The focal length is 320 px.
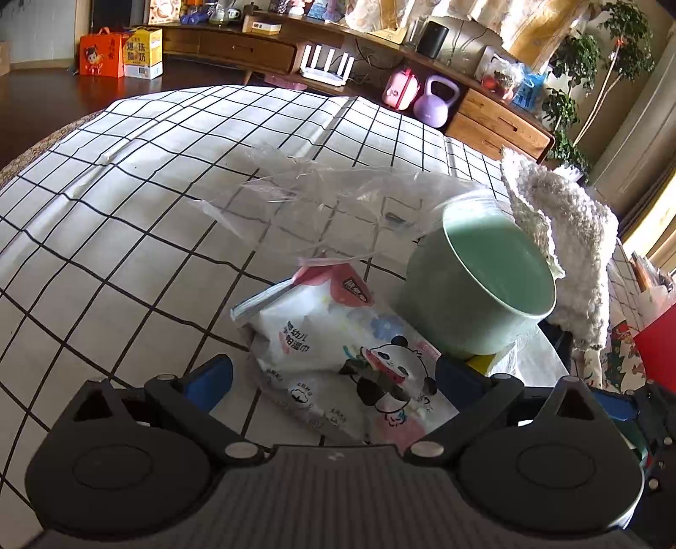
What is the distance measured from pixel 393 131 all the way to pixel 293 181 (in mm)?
218

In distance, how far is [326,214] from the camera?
0.240 metres

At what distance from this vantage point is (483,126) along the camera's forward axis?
1256 millimetres

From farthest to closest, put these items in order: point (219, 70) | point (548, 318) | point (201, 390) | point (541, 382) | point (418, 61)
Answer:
point (219, 70) > point (418, 61) > point (548, 318) > point (541, 382) > point (201, 390)

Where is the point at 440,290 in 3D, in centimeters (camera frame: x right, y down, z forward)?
(5.2, 0.5, 15.1)

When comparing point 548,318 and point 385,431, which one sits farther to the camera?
point 548,318

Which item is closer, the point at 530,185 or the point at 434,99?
the point at 530,185

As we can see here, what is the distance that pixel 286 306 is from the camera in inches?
6.01

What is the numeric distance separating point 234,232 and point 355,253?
85mm

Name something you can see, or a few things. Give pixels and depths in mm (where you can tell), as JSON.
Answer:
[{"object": "green bowl", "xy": [482, 287], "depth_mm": 130}, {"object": "tablecloth", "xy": [127, 211], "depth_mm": 186}, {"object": "red box", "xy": [659, 342]}, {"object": "crumpled clear plastic bag", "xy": [321, 199]}]

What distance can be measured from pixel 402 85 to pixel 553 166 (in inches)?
34.06

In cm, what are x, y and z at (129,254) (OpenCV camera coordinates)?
(-12.9, -1.7, 16.9)

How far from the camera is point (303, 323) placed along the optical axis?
157mm

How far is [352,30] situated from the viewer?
121.1cm

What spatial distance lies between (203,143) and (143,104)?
13.3 centimetres

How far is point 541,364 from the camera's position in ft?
0.571

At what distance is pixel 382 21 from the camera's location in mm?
1178

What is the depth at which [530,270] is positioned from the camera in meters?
0.171
